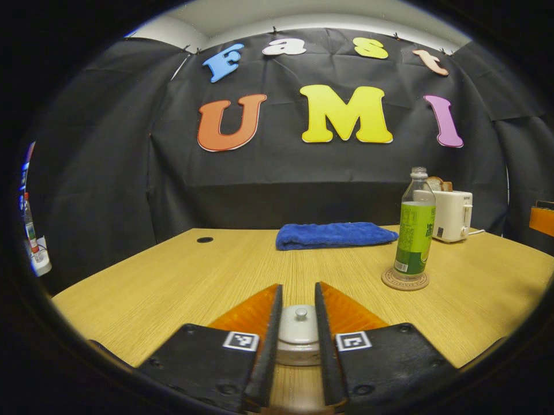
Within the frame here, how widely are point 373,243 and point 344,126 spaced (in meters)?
0.47

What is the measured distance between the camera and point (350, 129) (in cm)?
57.5

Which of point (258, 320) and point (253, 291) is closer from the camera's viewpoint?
point (258, 320)

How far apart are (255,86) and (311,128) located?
1.199 feet

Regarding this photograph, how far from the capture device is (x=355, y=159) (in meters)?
0.58

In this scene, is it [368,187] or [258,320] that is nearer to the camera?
[258,320]

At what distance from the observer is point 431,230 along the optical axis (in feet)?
0.66

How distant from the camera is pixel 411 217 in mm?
215

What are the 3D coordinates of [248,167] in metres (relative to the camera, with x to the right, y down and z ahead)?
(-0.108, -0.168, 0.666)

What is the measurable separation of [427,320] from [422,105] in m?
0.85

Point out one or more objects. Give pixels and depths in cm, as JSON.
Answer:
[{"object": "lid", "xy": [298, 326], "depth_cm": 8.8}, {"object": "bottle", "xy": [415, 228], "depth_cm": 20.9}, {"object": "blue towel", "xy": [336, 235], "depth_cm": 46.7}, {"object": "coaster", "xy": [405, 280], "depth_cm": 22.5}]

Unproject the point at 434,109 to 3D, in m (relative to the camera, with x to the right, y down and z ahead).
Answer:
(0.637, -0.483, 0.445)

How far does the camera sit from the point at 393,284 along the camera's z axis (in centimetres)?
22.6

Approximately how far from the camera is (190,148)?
69.8 cm

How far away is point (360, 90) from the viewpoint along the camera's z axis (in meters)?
0.54

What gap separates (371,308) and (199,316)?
23.0 centimetres

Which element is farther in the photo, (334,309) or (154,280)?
(154,280)

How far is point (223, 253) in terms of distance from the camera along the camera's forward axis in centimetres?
44.9
